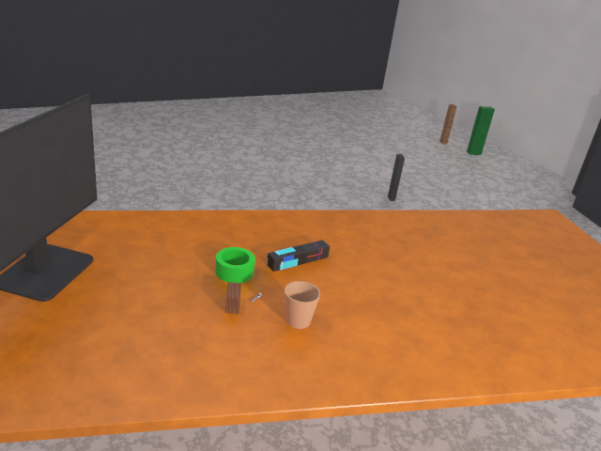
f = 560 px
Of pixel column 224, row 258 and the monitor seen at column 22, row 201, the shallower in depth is the monitor seen at column 22, row 201.
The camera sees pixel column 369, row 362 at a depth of 1.3m.
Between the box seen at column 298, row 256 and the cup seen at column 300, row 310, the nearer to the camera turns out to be the cup.
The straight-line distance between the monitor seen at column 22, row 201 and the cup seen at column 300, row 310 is 0.7m.
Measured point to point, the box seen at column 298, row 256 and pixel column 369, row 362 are 0.4m apart.
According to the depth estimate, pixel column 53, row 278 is 1.4m from the camera.
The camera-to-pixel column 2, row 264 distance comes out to 1.2m.
